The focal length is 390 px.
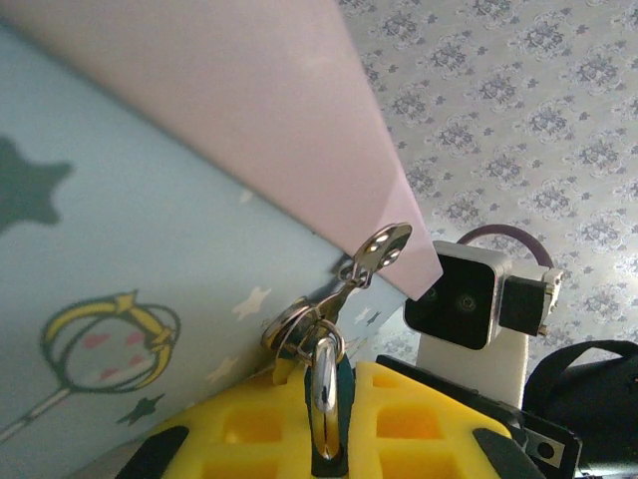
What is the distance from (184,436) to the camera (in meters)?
0.060

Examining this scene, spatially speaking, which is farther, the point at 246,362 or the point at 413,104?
the point at 413,104

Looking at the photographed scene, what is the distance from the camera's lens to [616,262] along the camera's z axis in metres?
0.591

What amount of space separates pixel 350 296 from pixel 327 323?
1.4 centimetres

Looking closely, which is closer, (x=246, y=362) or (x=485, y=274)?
(x=246, y=362)

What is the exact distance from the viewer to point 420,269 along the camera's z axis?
0.116 m

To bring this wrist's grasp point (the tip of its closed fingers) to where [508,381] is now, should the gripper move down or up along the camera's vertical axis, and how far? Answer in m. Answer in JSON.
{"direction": "down", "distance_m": 0.030}

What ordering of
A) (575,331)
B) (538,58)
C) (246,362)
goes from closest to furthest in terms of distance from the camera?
(246,362) → (538,58) → (575,331)

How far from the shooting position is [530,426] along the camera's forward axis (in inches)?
6.51

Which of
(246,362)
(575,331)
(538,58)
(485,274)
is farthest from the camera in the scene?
(575,331)

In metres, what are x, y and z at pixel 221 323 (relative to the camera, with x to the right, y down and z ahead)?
(-0.017, 0.014, 0.065)

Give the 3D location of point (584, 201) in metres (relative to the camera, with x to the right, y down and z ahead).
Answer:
(0.392, -0.059, 0.582)

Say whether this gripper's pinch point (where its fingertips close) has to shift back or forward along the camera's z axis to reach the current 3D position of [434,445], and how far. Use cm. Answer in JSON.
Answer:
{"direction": "back", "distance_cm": 3.4}

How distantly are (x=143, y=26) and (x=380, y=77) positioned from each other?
0.626 metres

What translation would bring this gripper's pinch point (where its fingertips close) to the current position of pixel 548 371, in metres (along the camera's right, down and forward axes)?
(0.130, 0.042, 0.133)

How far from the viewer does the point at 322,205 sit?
6.2 cm

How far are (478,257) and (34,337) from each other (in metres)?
0.162

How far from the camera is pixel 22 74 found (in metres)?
0.032

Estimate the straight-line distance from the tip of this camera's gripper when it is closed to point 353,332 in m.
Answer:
0.027

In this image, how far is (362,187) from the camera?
0.215 feet

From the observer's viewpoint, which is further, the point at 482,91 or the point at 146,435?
the point at 482,91

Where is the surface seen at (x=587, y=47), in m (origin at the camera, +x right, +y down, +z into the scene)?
(0.367, -0.268, 0.538)

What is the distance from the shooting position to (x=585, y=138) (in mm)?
563

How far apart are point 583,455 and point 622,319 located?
1.737 feet

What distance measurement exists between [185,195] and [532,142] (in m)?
0.641

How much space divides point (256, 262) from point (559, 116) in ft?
2.105

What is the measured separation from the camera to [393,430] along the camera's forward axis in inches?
2.61
